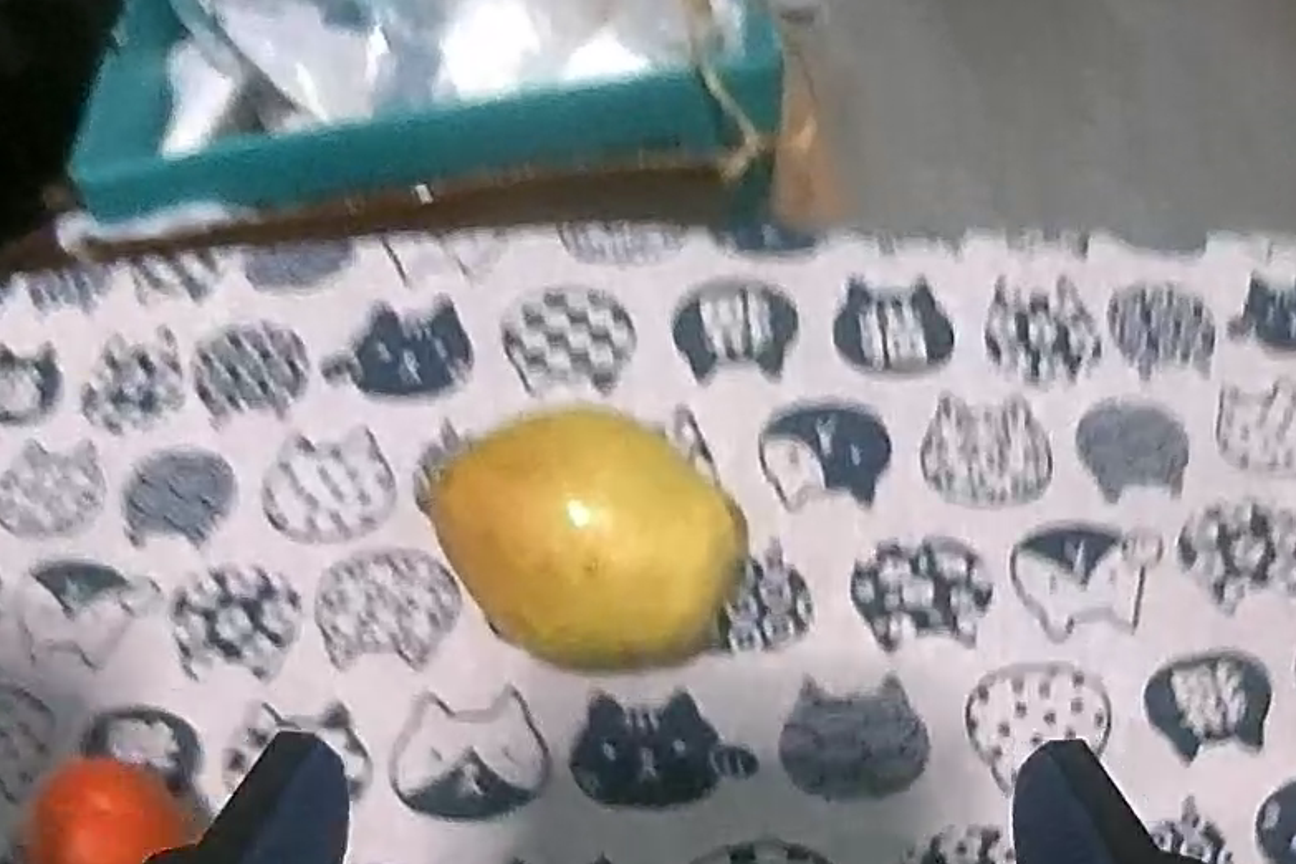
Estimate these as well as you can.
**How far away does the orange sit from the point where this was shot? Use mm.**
210mm

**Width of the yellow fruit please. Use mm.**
65mm

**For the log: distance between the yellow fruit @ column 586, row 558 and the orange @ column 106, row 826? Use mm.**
137mm

